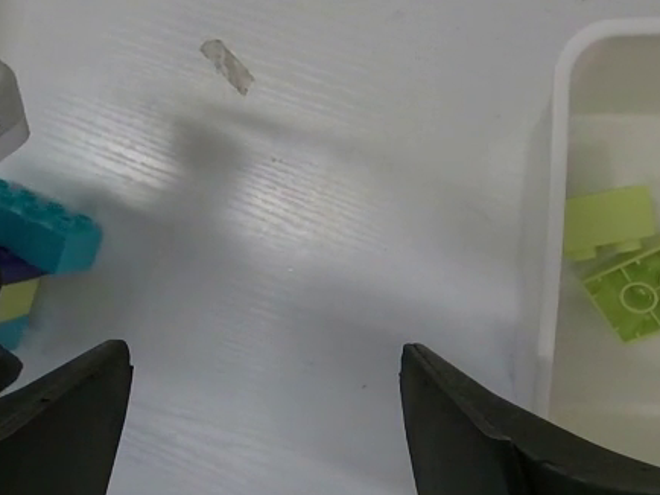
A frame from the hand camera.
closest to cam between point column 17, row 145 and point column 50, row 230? Point column 17, row 145.
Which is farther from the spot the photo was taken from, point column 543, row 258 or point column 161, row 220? Point column 161, row 220.
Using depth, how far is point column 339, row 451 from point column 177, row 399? Roughly 8.2 centimetres.
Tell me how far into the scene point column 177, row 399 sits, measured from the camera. Roughly 28.2 centimetres.
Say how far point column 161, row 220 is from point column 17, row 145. Roughly 11.7 centimetres.
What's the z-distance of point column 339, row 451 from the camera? Roughly 27.5 centimetres.
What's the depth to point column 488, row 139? Roughly 26.4 centimetres.
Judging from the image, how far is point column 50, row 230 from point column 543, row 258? Roughly 20.1 centimetres.
